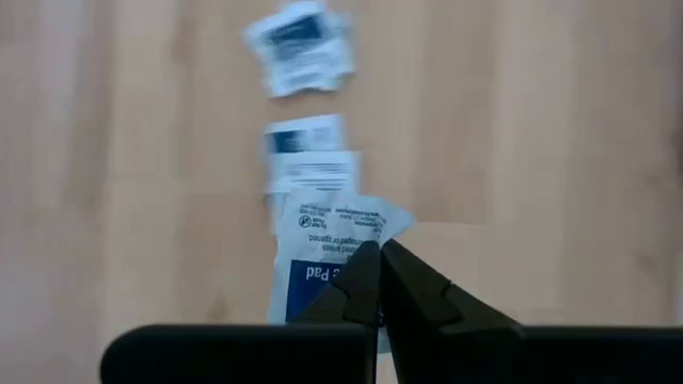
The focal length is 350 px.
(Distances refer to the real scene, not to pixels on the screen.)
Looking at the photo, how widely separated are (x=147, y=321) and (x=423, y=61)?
0.228 meters

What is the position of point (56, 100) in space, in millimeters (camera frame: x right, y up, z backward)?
(-172, 56, -206)

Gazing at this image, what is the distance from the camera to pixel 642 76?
21.3 cm

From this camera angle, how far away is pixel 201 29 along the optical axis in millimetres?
207

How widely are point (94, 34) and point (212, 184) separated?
11.6 centimetres

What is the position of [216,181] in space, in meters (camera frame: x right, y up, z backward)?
(-0.075, 0.007, -0.207)

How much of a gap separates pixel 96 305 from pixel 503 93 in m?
0.277

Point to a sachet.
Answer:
(332,256)

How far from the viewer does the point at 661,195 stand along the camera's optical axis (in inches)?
8.40

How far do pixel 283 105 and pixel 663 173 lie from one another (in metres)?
0.239

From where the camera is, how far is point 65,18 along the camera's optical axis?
206 mm

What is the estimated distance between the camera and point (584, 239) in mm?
212

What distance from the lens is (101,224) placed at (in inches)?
8.09

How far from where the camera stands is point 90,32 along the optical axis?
206 mm

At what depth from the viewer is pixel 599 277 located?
21.2 centimetres
